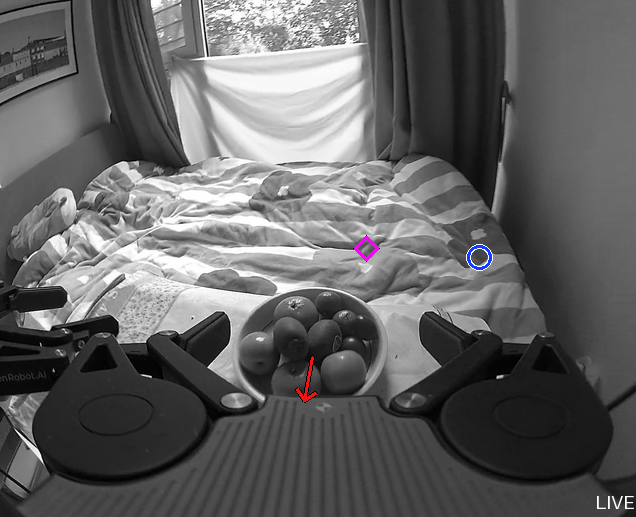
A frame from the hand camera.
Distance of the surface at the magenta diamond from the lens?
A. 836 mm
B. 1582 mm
A

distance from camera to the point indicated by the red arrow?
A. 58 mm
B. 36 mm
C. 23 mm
A

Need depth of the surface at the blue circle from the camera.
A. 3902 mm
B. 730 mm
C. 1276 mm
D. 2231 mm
B

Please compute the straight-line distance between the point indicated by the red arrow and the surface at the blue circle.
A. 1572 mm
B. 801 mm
B

